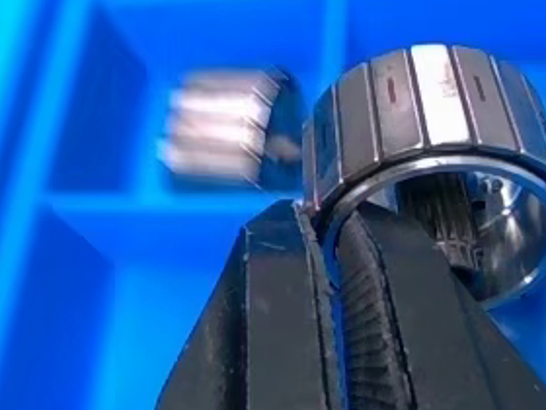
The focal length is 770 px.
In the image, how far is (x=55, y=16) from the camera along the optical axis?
15.2 centimetres

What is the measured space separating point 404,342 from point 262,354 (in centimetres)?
1.3

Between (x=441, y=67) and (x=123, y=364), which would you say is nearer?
(x=441, y=67)

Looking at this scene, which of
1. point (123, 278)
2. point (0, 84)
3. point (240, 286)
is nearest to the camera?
point (240, 286)

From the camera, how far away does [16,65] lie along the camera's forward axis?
5.53 inches

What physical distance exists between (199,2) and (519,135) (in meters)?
0.081

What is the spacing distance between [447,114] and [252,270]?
38mm

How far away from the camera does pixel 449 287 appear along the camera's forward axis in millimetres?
78

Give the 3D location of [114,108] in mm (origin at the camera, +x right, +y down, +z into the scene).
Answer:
(-35, -21, 166)

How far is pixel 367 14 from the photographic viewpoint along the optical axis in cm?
15.4

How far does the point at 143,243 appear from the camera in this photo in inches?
5.99

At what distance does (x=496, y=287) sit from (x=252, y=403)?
0.063m

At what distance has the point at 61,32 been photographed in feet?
0.502

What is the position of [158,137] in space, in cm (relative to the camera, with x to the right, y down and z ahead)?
(-2.6, -1.5, 17.5)

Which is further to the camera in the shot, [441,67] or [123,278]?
[123,278]

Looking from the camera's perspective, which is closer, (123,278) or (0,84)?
(0,84)

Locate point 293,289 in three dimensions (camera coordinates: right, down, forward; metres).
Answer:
(0.002, 0.008, 0.075)

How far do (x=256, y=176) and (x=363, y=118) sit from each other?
0.042 meters

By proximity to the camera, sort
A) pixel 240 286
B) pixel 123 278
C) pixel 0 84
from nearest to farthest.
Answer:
pixel 240 286 → pixel 0 84 → pixel 123 278

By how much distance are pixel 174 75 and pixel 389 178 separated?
0.299 feet

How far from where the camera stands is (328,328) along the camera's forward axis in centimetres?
7.1

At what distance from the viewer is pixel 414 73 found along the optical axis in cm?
10.7

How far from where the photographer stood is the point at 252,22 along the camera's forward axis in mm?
160
